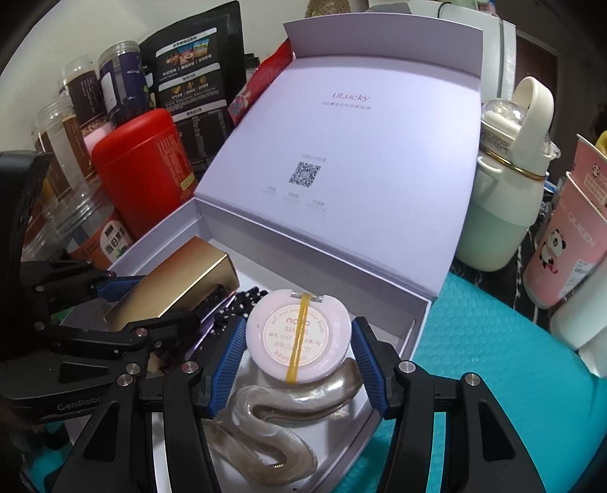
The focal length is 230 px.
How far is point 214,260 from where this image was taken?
0.148 m

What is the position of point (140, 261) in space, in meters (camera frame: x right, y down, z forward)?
(-0.148, 0.002, 0.184)

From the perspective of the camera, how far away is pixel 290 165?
168mm

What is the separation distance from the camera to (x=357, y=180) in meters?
0.144

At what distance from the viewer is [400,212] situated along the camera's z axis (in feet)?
0.421

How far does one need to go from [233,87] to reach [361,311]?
0.267 meters

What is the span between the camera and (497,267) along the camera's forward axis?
0.574 ft

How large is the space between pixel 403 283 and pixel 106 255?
27.1 centimetres

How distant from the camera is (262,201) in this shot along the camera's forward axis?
170mm

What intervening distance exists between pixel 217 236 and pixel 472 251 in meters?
0.255

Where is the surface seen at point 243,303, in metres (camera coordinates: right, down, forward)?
(-0.040, 0.032, 0.163)

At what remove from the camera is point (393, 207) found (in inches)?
5.15

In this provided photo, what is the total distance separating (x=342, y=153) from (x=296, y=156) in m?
0.036

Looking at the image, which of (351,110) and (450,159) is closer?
(450,159)

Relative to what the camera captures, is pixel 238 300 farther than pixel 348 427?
Yes

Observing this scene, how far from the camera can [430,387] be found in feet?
0.205

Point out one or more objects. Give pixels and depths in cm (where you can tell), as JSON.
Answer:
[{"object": "pink panda cup", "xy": [569, 247]}, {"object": "gold box", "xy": [178, 281], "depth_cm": 14.0}, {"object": "clear S-shaped clip", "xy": [246, 407]}, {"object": "white box", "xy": [417, 315]}, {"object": "white-green bottle", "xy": [505, 197]}, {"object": "teal mat", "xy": [493, 360]}]

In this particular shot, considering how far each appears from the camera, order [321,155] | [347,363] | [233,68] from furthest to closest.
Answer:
[233,68] > [321,155] > [347,363]
